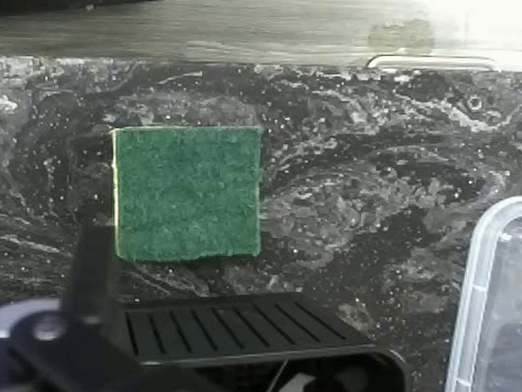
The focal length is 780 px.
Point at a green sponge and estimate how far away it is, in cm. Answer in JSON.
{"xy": [187, 193], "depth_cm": 43.0}
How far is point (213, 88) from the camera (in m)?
0.444
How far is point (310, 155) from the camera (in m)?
0.456
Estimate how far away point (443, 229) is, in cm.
47.2
